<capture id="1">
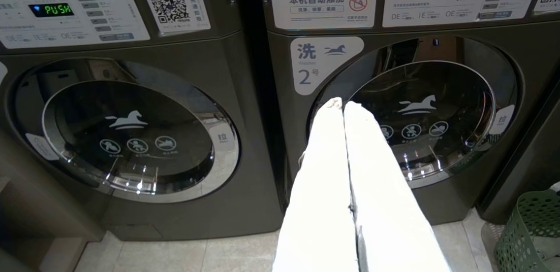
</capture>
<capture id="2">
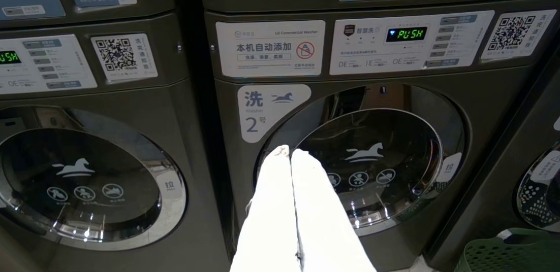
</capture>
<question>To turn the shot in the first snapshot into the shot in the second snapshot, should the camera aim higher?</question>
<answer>yes</answer>
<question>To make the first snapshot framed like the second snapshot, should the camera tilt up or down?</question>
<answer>up</answer>
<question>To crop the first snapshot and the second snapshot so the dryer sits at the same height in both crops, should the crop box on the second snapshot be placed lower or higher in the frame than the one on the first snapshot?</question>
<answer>lower</answer>
